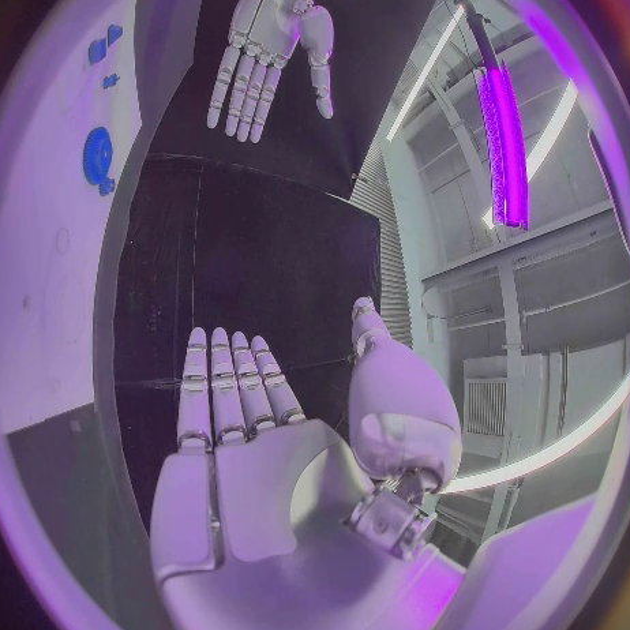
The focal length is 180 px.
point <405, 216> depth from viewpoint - 5.3 ft.
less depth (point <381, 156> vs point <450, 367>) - Point <381, 156>.
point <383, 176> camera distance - 5.0 ft.
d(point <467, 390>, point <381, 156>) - 7.1 ft.
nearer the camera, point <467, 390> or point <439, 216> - Point <467, 390>.
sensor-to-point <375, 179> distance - 4.7 ft.
